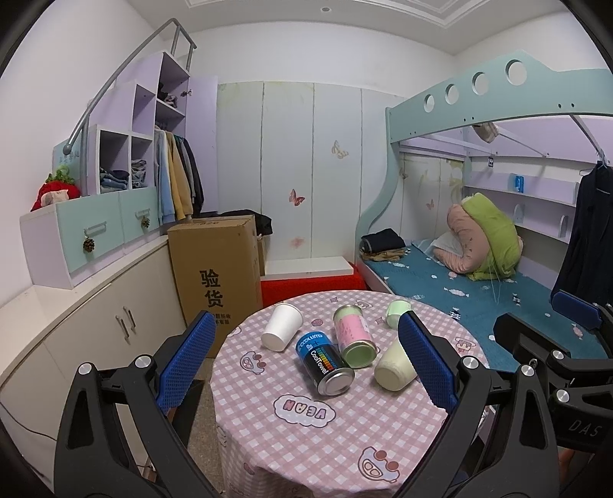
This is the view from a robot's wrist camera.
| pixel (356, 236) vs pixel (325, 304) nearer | pixel (325, 304) |
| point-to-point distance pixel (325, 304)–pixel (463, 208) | 4.9 ft |
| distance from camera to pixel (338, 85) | 5.2 ft |
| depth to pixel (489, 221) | 4.2 ft |
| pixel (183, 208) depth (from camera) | 4.1 ft |
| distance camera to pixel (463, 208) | 4.9 ft |
